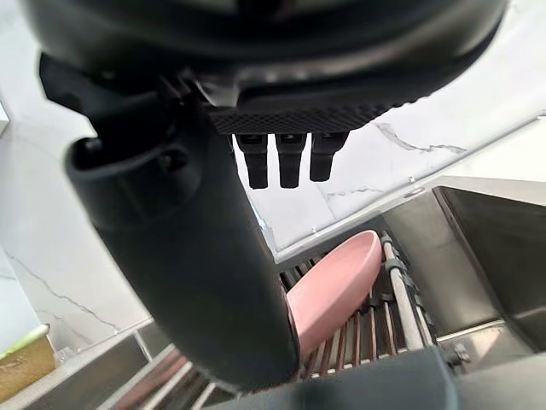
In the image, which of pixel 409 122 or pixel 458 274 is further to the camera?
pixel 409 122

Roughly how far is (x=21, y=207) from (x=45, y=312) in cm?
37.7

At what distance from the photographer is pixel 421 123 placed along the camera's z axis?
446 mm

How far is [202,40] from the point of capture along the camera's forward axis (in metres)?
0.04

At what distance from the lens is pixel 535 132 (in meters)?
0.38

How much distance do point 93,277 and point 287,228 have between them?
65.3 cm

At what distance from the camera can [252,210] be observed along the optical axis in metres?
0.07

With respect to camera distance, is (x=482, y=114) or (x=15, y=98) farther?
(x=15, y=98)

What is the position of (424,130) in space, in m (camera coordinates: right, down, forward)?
(0.261, -0.141, 0.446)

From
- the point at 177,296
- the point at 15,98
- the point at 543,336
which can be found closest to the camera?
the point at 177,296

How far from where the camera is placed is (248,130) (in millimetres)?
81

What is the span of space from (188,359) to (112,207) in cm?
4.9

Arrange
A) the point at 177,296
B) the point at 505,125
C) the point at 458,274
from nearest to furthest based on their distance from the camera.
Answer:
the point at 177,296 < the point at 458,274 < the point at 505,125

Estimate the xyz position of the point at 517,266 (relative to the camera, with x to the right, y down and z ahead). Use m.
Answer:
(0.215, 0.049, 0.223)

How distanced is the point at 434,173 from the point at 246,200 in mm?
478

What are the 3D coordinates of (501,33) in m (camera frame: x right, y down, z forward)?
(0.360, -0.282, 0.392)

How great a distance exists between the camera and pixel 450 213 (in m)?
0.31

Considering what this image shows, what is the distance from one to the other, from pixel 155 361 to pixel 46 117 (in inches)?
31.95

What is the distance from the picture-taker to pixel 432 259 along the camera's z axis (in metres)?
0.32

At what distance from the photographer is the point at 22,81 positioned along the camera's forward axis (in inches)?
28.60

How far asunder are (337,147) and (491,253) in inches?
9.57

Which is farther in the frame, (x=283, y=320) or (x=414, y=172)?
(x=414, y=172)

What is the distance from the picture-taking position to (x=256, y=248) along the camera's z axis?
69 mm
